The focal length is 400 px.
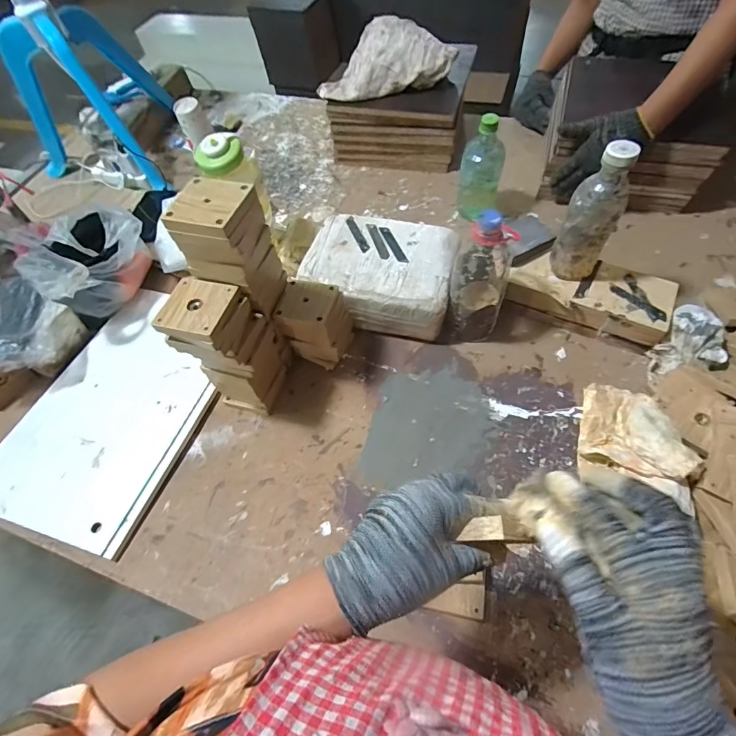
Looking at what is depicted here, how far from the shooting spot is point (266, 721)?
17.0cm

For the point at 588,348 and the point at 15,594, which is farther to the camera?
the point at 15,594

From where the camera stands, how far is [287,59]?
6.108 feet

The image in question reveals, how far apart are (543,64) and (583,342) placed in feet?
2.629

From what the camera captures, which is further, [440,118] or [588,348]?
[440,118]

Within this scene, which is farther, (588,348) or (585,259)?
(588,348)

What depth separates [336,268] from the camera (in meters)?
0.699

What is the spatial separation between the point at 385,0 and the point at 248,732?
8.780 feet

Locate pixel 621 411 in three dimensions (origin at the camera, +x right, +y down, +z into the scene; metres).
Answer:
(0.390, 0.068, 0.617)

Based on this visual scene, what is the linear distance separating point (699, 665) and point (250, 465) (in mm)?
541

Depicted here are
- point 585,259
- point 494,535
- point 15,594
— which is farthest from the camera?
point 15,594

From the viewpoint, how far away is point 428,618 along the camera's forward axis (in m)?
0.480

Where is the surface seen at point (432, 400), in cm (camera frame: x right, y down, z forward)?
(10.8, 5.4, 66.6)

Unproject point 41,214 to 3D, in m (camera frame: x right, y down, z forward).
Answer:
(-0.815, -0.384, 0.998)

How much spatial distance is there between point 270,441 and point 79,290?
1.330 ft

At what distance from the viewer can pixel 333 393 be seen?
680 millimetres

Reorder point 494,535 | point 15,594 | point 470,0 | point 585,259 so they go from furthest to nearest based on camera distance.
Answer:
1. point 470,0
2. point 15,594
3. point 585,259
4. point 494,535

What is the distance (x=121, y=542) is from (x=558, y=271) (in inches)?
30.96

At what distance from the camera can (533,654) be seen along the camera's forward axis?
0.467 metres

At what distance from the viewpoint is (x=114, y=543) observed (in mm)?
542

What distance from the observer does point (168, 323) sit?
483 mm

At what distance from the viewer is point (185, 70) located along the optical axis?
3.886 ft

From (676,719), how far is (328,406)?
20.78 inches
